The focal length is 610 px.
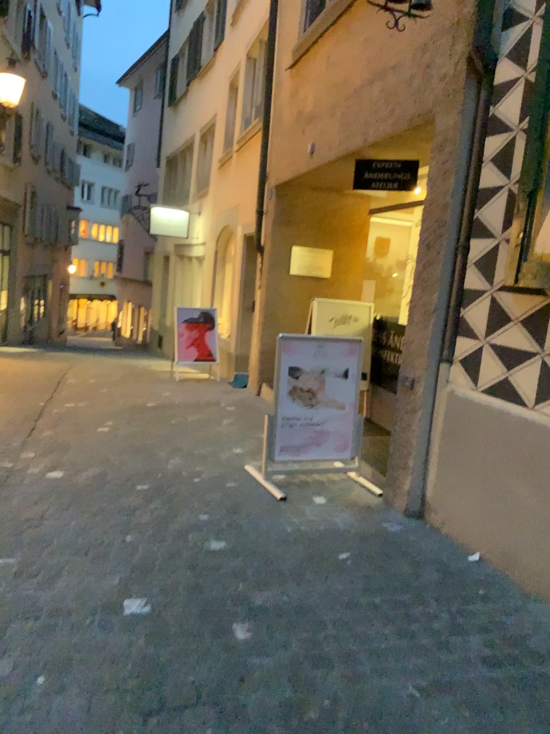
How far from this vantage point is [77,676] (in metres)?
1.95

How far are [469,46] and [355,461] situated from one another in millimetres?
2792

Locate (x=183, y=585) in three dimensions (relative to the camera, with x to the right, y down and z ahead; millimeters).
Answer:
(-389, 970, 2607)

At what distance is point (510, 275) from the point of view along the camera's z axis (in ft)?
10.0

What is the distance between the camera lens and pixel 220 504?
3.64 m

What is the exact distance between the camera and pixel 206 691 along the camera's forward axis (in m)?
1.93

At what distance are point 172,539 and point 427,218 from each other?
7.66 ft

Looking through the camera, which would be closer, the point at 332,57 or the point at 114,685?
the point at 114,685

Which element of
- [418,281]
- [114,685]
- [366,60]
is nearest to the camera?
[114,685]

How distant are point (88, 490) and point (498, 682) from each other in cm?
250

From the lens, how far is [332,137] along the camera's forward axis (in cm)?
498

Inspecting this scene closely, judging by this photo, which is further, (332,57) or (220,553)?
(332,57)

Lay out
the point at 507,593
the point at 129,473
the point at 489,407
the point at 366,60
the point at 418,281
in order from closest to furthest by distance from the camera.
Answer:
the point at 507,593
the point at 489,407
the point at 418,281
the point at 129,473
the point at 366,60

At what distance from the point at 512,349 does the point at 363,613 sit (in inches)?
57.7

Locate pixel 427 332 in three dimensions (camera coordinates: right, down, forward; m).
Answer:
(0.91, -0.16, 3.63)

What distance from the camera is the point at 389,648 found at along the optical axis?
2238 mm

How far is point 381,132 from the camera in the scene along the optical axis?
4340mm

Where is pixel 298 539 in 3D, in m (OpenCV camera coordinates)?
(0.13, 0.95, 3.21)

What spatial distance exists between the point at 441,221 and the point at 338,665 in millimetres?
2442

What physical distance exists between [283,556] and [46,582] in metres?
1.10

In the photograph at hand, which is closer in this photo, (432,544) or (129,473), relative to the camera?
(432,544)

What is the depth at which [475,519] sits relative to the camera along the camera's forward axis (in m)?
3.19

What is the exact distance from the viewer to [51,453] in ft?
14.4
